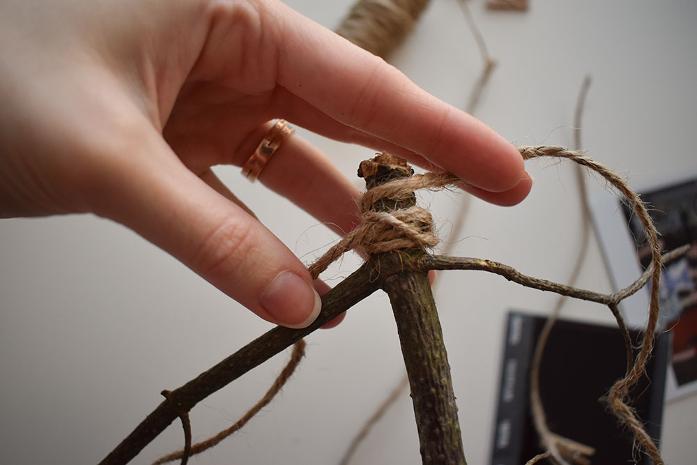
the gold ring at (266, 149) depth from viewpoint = 18.5 cm.
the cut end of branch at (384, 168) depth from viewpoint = 13.5 cm.
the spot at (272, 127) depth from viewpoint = 18.5 cm.
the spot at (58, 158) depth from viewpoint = 10.9 cm.
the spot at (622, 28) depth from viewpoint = 23.3 cm.
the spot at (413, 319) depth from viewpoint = 12.6 cm.
